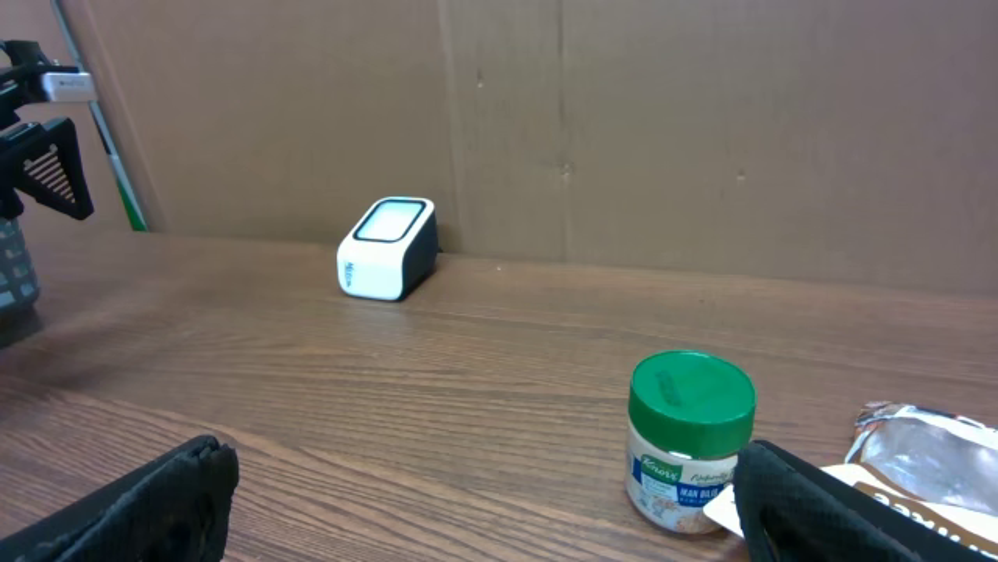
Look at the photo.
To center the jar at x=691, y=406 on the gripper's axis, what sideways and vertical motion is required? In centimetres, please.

10.1 centimeters to the right and 9.8 centimeters down

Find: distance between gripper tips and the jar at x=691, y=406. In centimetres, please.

around 19.8 centimeters

